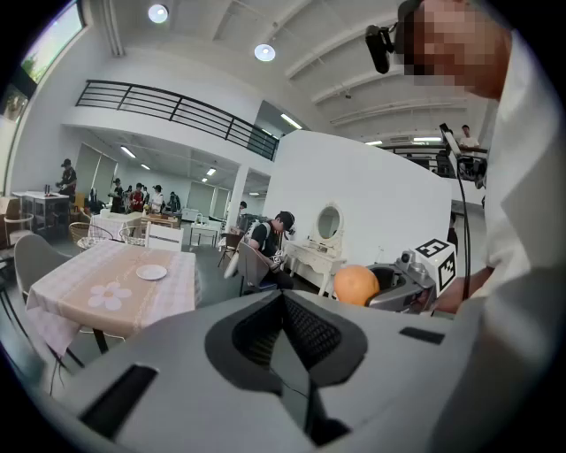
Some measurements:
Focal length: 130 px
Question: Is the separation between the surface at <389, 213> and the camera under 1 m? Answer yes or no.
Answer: No.

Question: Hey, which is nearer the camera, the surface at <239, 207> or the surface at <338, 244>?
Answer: The surface at <338, 244>.

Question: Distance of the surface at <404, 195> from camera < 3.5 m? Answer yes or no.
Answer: Yes.

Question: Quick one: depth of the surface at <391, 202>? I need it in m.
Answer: About 1.66 m.

